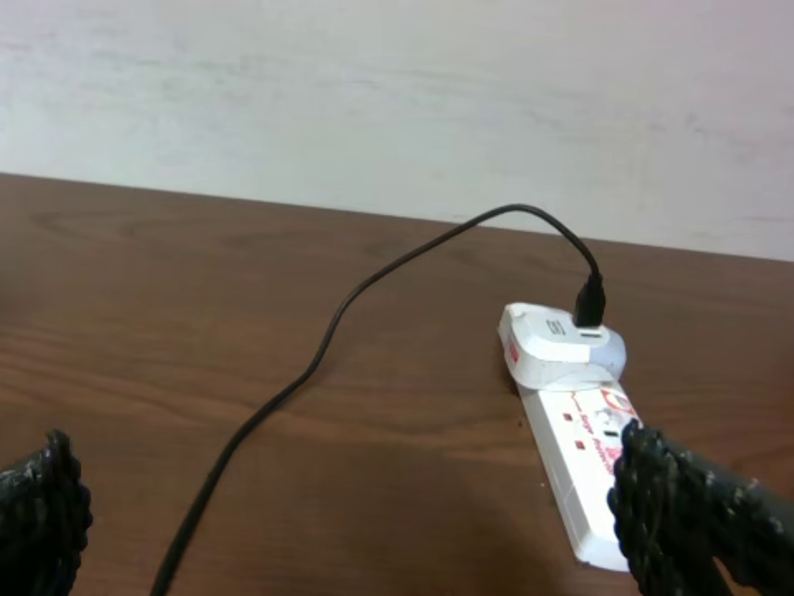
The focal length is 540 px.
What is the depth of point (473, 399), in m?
0.360
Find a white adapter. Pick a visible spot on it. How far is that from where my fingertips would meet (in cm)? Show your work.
Where the fingertips would meet: pixel (339, 492), depth ≈ 9.5 cm
White adapter: pixel (564, 358), depth ≈ 32.3 cm
Forward = object depth − fingertip depth = 32.3 − 9.5 = 22.8 cm
Right of the fingertips ≈ 13.6 cm
Down from the fingertips ≈ 0.3 cm
Straight-line distance = √(forward² + right² + down²) = √(22.8² + 13.6² + 0.3²) = 26.5 cm
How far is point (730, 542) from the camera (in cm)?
6.6
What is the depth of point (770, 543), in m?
0.062
